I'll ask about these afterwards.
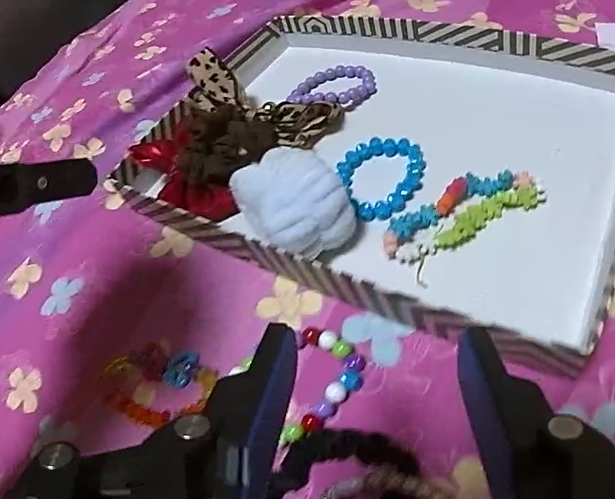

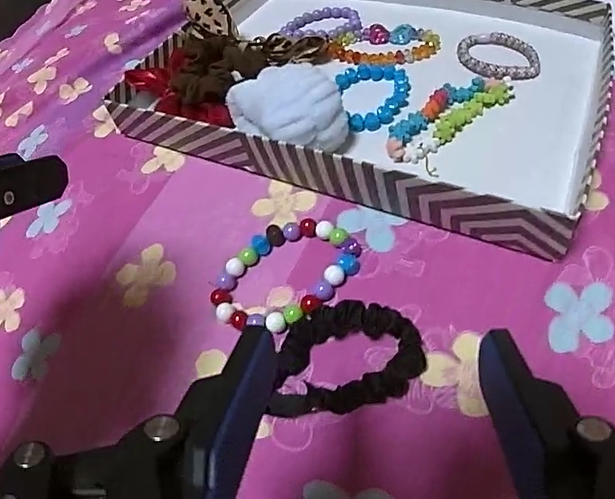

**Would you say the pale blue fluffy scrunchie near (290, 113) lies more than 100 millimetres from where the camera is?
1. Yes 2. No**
1

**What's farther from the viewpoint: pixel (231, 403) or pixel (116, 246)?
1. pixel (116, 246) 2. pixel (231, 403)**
1

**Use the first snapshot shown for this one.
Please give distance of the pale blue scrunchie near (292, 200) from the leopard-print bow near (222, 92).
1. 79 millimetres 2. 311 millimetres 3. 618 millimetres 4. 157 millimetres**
4

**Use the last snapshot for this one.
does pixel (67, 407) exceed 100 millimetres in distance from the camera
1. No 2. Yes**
2

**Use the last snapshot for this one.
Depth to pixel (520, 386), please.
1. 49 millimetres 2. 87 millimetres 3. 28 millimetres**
2

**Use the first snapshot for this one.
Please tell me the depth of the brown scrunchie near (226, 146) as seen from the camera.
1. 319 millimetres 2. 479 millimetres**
1

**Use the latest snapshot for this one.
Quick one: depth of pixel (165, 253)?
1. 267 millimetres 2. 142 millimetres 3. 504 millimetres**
1

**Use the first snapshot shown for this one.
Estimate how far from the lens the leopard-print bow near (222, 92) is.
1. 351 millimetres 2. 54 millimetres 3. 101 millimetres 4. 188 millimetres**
1

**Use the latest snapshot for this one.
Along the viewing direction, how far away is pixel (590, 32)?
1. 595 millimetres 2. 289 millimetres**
2

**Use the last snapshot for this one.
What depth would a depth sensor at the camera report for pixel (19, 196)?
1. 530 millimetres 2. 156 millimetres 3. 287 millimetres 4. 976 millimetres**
2

